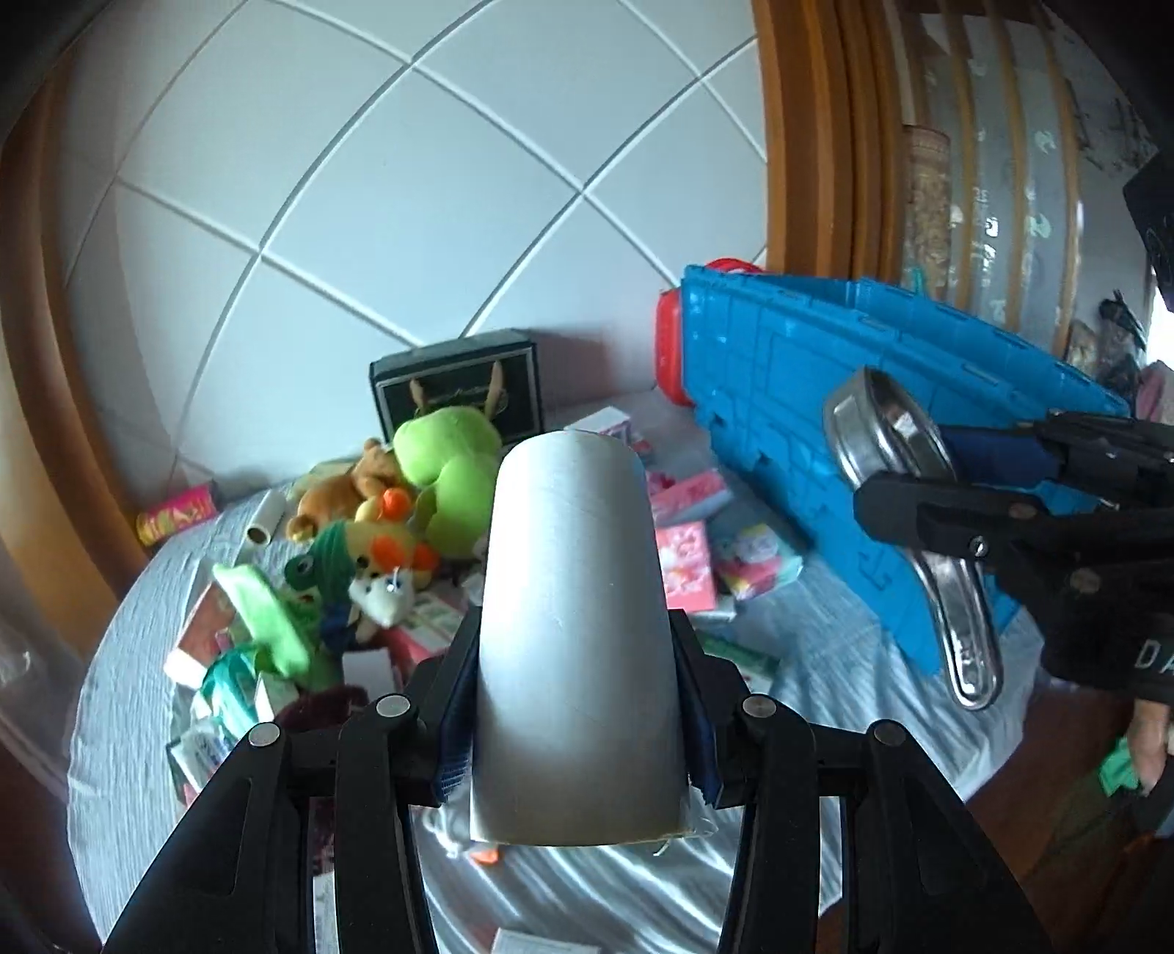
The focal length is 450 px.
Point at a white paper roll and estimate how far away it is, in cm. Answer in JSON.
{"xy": [577, 750], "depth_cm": 7.1}
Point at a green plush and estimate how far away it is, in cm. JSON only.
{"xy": [446, 452], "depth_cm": 53.2}
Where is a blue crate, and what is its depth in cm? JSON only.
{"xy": [772, 346], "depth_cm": 44.0}
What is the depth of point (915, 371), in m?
0.272
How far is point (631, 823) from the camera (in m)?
0.064
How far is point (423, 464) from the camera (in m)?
0.536
